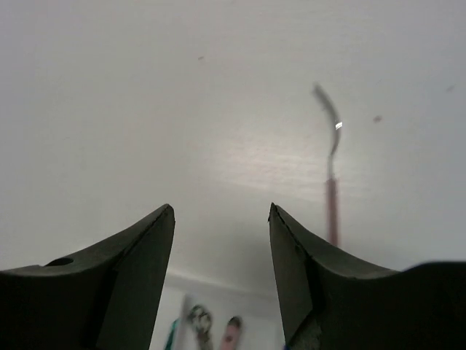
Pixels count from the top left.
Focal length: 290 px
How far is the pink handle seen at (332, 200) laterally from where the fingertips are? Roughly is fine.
That's 11 cm to the right.

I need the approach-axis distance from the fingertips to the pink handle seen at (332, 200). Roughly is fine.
Roughly 9 cm ahead of the tips.

